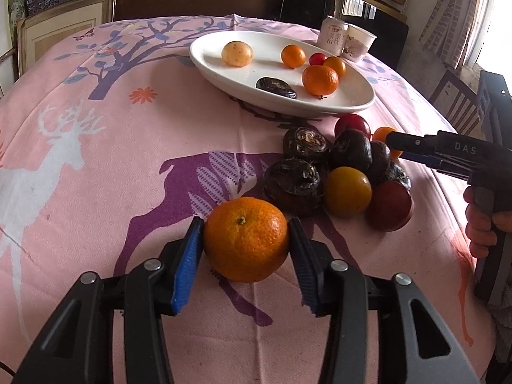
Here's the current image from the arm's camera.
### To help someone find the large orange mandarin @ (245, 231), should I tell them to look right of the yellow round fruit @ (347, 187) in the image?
no

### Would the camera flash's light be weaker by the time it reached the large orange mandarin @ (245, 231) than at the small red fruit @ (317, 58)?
no

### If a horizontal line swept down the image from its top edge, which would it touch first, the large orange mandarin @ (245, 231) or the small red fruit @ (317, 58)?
the small red fruit

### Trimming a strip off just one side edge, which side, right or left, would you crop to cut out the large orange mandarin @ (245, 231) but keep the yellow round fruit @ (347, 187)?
left

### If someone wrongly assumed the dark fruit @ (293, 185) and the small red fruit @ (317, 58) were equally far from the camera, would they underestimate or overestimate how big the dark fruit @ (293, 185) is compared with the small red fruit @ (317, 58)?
overestimate

